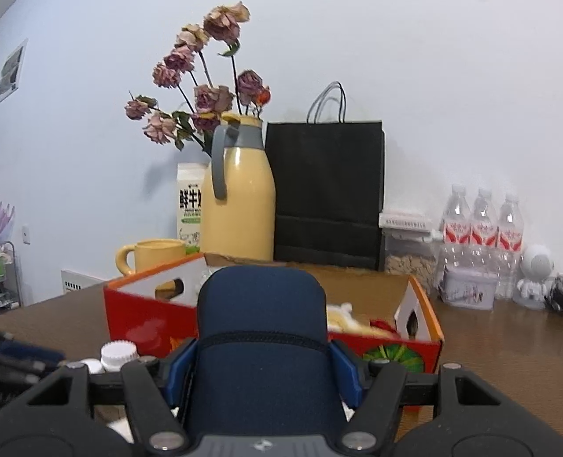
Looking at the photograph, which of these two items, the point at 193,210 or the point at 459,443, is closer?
the point at 459,443

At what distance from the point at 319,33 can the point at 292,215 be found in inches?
18.76

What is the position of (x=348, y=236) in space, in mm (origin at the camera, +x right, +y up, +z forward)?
(128, -15, 621)

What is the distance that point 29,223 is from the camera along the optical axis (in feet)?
4.152

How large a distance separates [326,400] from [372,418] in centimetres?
4.4

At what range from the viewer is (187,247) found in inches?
27.16

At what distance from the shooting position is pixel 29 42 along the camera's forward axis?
1246 mm

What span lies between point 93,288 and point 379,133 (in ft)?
1.946

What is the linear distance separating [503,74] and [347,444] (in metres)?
0.824

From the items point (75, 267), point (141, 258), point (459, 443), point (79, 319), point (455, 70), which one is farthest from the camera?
point (75, 267)

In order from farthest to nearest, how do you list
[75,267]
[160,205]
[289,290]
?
1. [75,267]
2. [160,205]
3. [289,290]

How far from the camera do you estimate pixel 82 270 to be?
1.112m

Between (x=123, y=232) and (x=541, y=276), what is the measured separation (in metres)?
1.180

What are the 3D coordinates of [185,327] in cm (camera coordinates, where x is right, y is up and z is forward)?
(-8.6, -8.8, 27.4)

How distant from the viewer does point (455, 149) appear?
63.2cm

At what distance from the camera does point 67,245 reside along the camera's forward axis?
44.97 inches

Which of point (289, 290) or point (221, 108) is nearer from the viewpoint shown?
point (289, 290)

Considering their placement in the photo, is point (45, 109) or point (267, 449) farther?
point (45, 109)

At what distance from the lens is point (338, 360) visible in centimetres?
11.4

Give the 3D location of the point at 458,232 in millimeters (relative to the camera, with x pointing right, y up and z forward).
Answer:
(361, 0, 598)

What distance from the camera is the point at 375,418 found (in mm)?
61

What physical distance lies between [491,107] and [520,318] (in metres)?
0.451

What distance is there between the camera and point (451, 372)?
3.11 inches
